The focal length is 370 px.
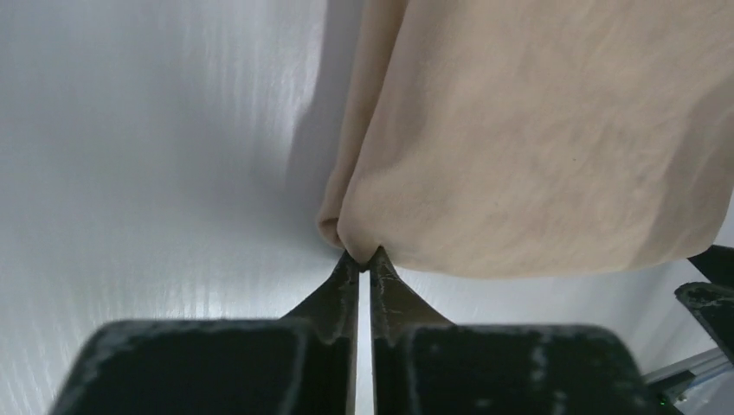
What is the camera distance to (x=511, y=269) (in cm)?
17.6

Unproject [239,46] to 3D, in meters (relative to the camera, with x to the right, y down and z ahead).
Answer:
(-0.035, -0.044, 0.101)

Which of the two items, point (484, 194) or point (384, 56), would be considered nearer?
point (384, 56)

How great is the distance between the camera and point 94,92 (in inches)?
3.62

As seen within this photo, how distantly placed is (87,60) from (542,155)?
0.155 m

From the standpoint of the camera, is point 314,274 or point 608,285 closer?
point 314,274

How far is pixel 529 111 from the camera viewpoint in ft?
0.467

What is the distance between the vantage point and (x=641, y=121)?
6.67 inches

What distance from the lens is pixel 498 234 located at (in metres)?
0.162

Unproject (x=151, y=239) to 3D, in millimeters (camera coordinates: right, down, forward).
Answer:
(-68, 10, 115)

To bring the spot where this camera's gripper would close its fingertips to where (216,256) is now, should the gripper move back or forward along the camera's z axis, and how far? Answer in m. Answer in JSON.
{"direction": "back", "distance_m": 0.023}

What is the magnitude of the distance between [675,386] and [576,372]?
0.605 meters

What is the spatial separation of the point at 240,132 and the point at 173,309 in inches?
2.66

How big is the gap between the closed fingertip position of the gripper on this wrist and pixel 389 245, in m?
0.014

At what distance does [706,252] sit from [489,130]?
0.227 meters

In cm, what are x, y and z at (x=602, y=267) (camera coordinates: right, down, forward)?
(12.8, 3.3, 20.2)

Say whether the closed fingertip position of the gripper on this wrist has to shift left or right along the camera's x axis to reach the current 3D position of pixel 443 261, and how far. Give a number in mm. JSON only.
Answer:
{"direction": "right", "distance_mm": 33}

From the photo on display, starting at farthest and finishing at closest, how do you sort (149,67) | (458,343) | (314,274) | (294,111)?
(314,274) > (294,111) > (149,67) > (458,343)

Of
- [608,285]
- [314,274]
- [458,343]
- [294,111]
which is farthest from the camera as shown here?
[608,285]

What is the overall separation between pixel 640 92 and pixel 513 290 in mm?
116

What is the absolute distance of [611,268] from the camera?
205 millimetres

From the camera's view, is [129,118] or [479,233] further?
[479,233]

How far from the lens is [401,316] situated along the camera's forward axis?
0.260 ft

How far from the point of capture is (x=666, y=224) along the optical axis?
0.204m

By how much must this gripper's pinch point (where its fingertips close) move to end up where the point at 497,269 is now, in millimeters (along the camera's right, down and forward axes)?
(61, 10, 23)

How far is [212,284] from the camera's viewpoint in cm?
13.1
